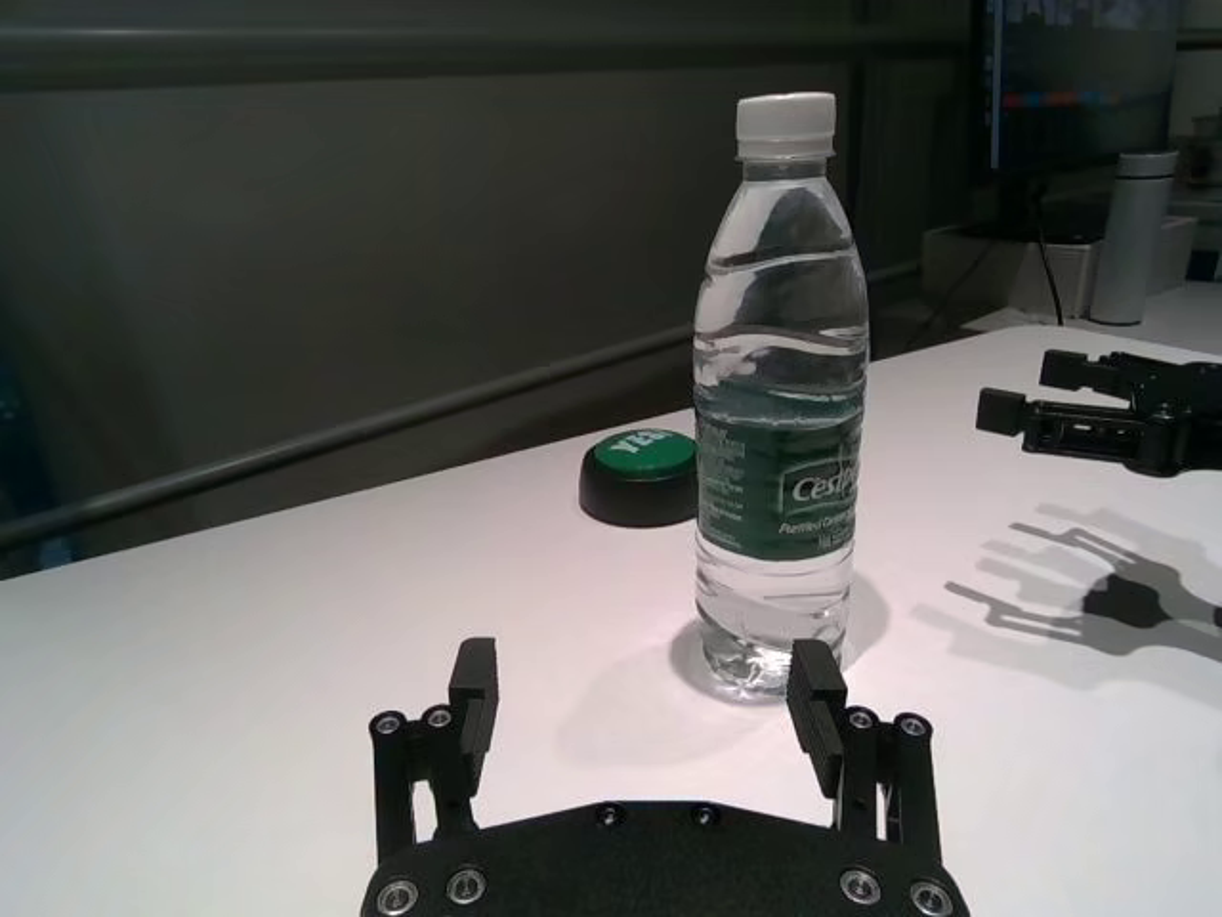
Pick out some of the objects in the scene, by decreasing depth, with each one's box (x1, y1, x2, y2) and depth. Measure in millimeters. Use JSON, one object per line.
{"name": "black monitor", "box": [974, 0, 1180, 201], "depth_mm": 1041}
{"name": "white thermos bottle", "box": [1090, 151, 1178, 325], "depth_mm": 956}
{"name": "green button", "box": [594, 430, 695, 480], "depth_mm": 461}
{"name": "clear plastic water bottle", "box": [693, 94, 869, 695], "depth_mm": 253}

